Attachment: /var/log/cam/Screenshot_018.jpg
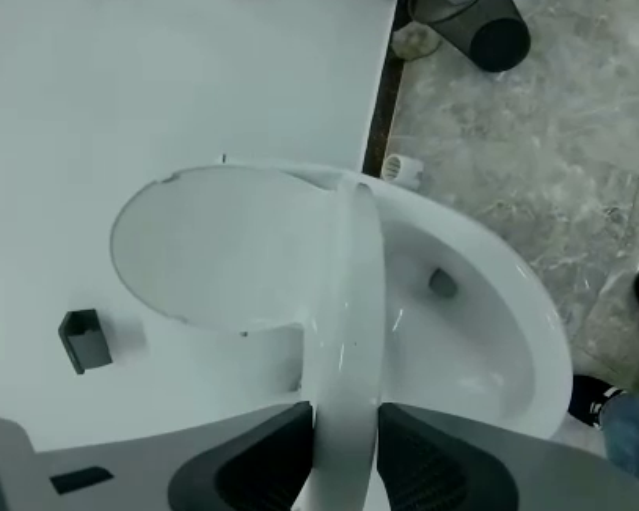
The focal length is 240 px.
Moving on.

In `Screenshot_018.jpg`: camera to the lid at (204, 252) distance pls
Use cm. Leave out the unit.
45.6
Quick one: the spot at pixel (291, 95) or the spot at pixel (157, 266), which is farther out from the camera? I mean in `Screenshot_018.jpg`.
spot at pixel (291, 95)
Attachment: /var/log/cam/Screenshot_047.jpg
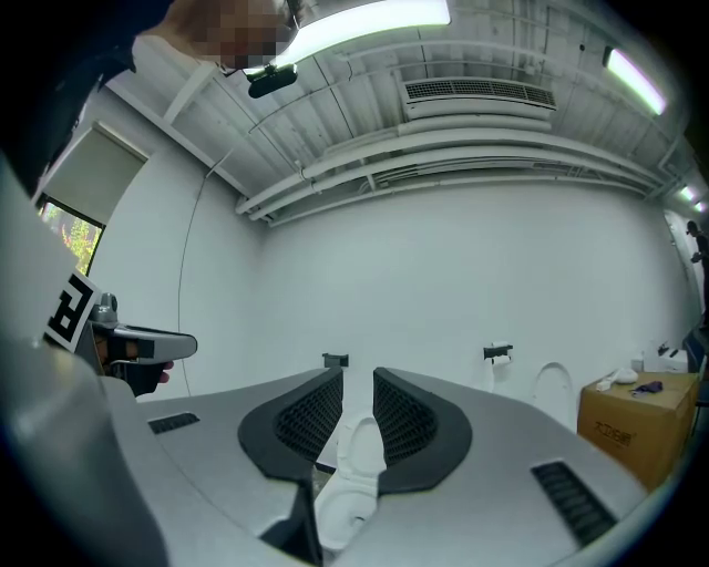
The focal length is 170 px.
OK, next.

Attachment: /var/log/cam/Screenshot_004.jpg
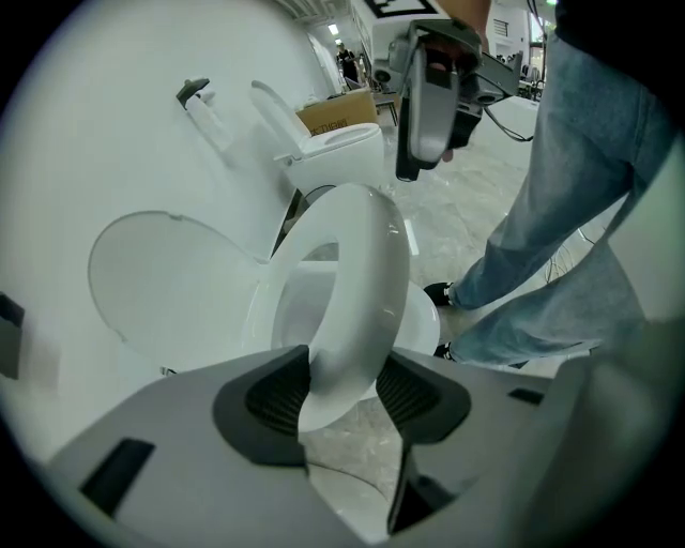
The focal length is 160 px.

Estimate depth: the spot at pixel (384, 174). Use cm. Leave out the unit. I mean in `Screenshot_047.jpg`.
133.7
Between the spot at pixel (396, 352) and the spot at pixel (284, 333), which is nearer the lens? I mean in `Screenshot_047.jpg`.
spot at pixel (396, 352)
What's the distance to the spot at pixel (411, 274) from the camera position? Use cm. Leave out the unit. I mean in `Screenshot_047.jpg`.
122.1
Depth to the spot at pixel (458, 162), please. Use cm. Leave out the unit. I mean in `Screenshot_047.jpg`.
113.2
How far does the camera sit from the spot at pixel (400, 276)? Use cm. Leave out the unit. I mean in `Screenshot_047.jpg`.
124.5
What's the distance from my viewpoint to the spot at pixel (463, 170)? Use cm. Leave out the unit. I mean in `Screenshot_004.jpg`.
96.4
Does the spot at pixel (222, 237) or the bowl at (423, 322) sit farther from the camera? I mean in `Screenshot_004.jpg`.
spot at pixel (222, 237)
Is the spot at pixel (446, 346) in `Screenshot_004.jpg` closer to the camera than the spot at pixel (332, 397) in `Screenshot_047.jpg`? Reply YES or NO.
NO
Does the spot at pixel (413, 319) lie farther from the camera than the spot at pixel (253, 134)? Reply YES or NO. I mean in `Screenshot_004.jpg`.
NO
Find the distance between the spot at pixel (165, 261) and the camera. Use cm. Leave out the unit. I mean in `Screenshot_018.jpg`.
43.6
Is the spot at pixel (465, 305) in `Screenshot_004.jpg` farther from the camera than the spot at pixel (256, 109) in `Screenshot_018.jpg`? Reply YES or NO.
NO
